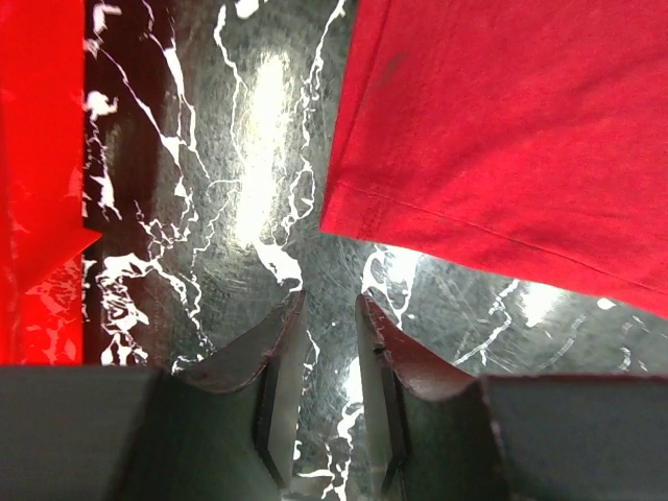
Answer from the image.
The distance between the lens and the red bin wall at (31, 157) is 14.7 cm.
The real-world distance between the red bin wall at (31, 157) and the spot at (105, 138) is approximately 3.6 cm.
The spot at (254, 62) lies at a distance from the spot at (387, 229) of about 8.8 cm.
